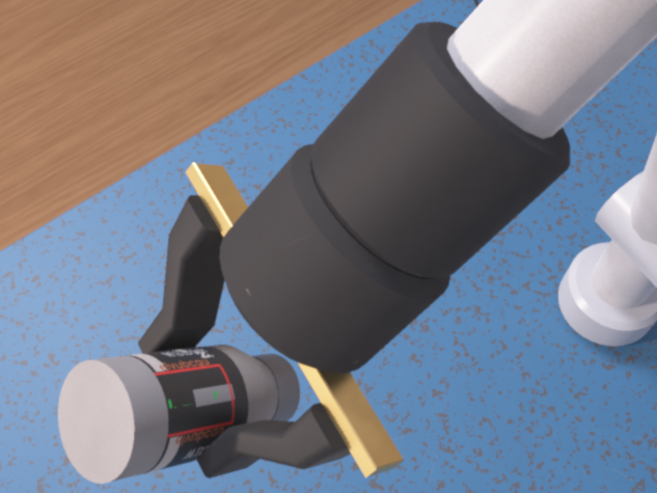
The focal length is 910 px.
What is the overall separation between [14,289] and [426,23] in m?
0.484

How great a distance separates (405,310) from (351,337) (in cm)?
1.9

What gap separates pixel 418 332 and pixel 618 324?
13.6cm

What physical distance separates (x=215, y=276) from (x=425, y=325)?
342 mm

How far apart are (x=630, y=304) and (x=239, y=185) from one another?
0.302 metres

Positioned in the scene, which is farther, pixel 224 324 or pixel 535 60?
pixel 224 324

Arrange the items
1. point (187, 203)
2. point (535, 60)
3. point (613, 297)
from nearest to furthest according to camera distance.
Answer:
1. point (535, 60)
2. point (187, 203)
3. point (613, 297)

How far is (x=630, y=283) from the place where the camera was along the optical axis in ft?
2.011

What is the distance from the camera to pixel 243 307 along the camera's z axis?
0.942 ft

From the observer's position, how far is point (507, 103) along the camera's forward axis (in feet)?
0.816

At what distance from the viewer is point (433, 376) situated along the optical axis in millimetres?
648

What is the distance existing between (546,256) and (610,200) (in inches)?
5.07

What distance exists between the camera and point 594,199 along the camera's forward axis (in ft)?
2.389

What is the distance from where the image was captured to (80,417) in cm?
31.7

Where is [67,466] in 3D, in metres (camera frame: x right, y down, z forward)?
(-0.174, 0.147, 0.603)

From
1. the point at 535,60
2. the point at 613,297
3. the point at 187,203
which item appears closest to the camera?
the point at 535,60

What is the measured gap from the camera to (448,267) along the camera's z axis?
0.277 m

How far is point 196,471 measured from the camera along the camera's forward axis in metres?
0.606

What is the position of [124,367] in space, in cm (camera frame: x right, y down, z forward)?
(-7.0, 4.2, 31.0)

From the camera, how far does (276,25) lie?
1968mm

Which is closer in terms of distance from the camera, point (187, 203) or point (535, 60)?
point (535, 60)

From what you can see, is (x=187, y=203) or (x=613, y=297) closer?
(x=187, y=203)

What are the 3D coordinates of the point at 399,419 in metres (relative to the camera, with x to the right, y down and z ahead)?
(0.048, 0.119, 0.631)
